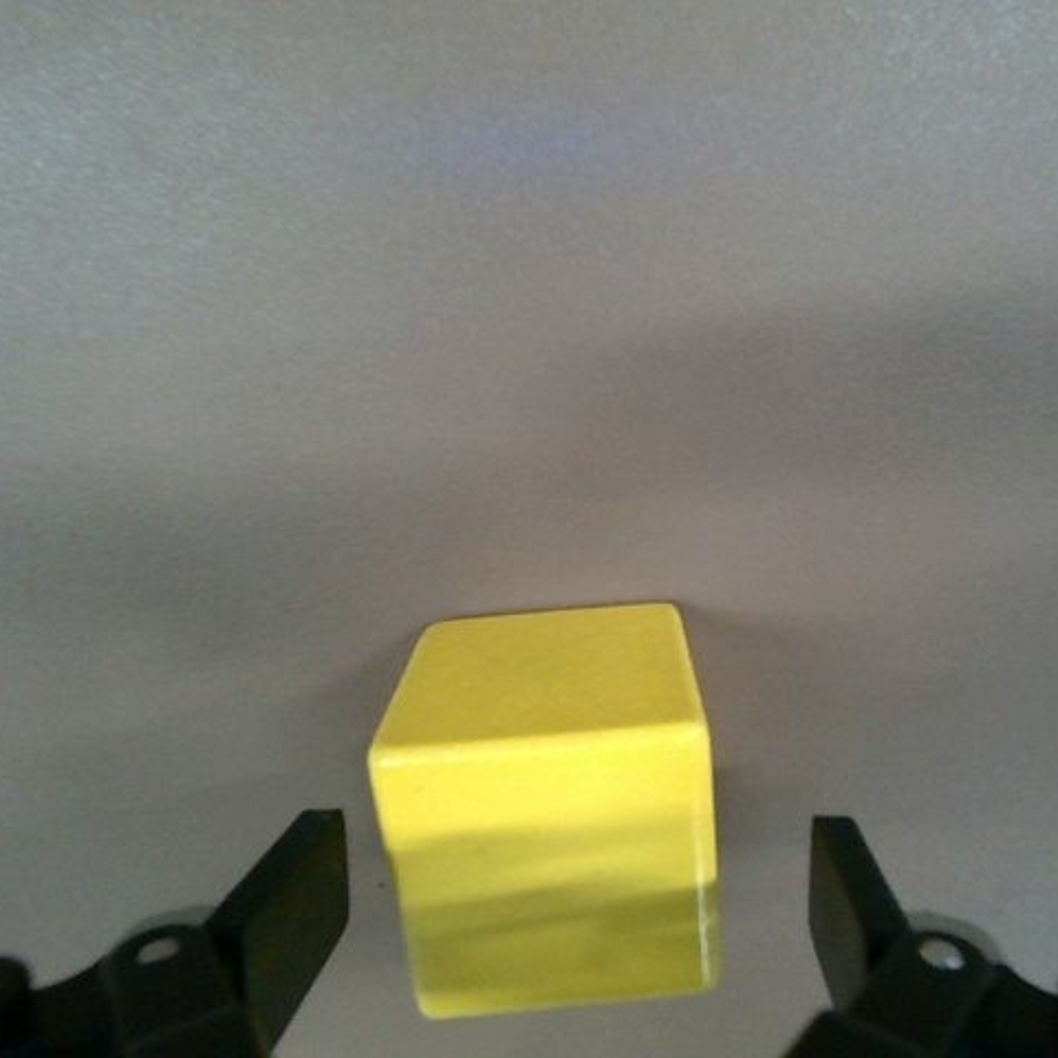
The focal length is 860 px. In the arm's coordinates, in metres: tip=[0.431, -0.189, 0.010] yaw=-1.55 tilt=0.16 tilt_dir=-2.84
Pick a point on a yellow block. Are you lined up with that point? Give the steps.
Yellow block: at (552, 805)
Going straight down, the gripper lands at: (586, 842)
Offset right in the image ≈ -0.003 m
Offset up in the image ≈ 0.027 m
Image right, in the arm's axes = (cos(yaw), sin(yaw)) = (cos(-1.55), sin(-1.55)) = (0.021, -1.000)
Image up, in the arm's axes = (-sin(yaw), cos(yaw)) = (1.000, 0.021)
Move = offset right · image right + offset up · image up = -0.003 · (0.021, -1.000) + 0.027 · (1.000, 0.021) = (0.027, 0.004) m
Target = tip + move = (0.431, -0.189) + (0.027, 0.004) = (0.458, -0.185) m
Distance to move = √(0.027² + 0.004²) = 0.027 m
Lined up (within 0.02 m)? 0.027 ≥ 0.02, so no
